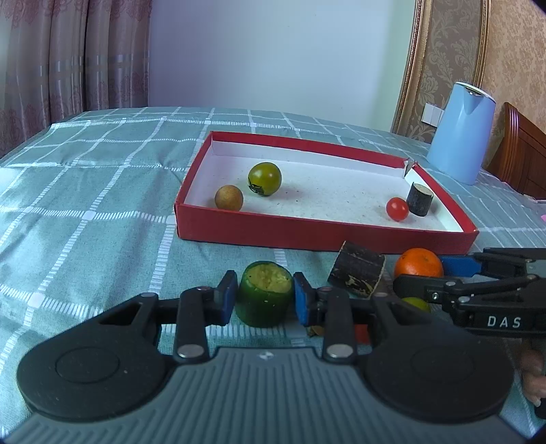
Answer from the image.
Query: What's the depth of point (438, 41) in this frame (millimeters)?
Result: 709
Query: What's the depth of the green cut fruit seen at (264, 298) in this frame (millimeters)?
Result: 132
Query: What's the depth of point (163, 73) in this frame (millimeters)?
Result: 1080
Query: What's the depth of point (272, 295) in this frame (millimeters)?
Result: 132
